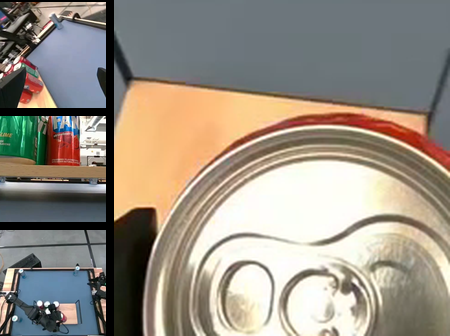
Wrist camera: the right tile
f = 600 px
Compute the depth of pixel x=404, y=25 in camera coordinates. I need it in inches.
19.5
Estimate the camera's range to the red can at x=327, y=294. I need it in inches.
3.5
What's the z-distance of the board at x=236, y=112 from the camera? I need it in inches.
16.2
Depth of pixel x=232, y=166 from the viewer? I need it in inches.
3.7
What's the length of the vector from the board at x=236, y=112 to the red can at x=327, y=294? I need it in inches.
12.9
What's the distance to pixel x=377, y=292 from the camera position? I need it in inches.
3.5
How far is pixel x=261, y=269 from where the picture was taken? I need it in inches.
3.5
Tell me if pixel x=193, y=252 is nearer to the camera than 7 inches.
Yes
